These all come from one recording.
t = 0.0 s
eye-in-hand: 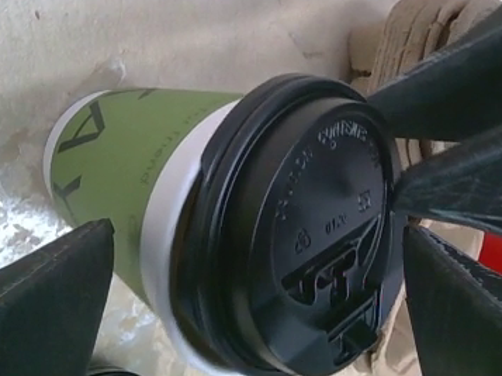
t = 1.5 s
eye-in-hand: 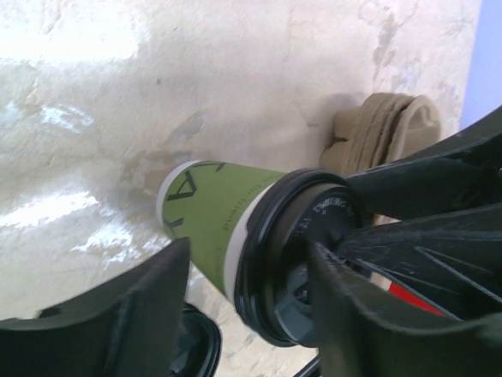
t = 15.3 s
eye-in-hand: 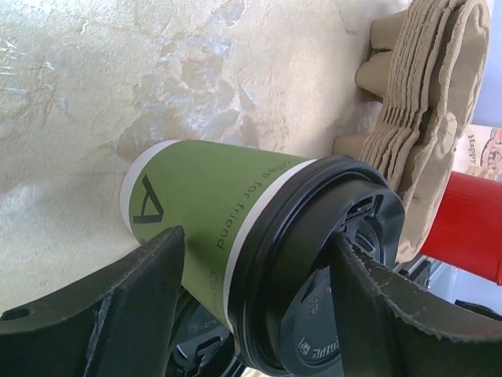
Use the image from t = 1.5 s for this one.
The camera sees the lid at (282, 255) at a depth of 13.5 centimeters.
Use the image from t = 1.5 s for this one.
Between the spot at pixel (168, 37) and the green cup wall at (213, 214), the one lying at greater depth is the spot at pixel (168, 37).
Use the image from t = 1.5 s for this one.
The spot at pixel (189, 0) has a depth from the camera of 20.8 centimeters.
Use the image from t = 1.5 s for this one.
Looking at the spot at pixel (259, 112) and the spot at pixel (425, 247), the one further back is the spot at pixel (259, 112).
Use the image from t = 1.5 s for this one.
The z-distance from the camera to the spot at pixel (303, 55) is 28.4 centimeters.
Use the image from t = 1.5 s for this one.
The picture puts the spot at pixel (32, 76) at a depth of 16.8 centimeters.
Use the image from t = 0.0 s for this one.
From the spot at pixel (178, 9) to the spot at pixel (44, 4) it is 6.1 centimeters.
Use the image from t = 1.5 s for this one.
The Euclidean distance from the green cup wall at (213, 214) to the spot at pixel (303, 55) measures 18.5 centimeters.
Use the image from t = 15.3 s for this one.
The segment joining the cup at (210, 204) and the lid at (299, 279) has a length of 4.7 centimeters.
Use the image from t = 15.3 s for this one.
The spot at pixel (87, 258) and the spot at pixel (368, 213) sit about 14.1 centimeters from each other.
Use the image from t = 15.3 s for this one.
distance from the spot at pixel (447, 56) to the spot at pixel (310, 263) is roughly 21.8 centimeters
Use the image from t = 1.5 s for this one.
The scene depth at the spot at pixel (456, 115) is 55.7 centimeters.
